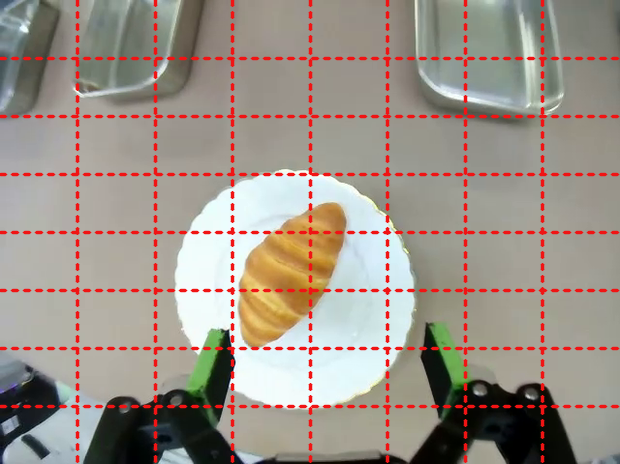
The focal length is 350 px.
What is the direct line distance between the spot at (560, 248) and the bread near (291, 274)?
About 25.2 centimeters
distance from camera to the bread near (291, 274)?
About 26.5 centimeters
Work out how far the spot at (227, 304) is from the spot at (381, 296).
About 14.3 centimeters
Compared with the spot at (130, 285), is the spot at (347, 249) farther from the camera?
No
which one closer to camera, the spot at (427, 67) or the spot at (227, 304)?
The spot at (427, 67)
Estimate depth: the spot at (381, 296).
About 29.3 centimeters
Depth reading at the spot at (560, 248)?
About 27.1 centimeters
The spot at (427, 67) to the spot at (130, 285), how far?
About 37.4 centimeters
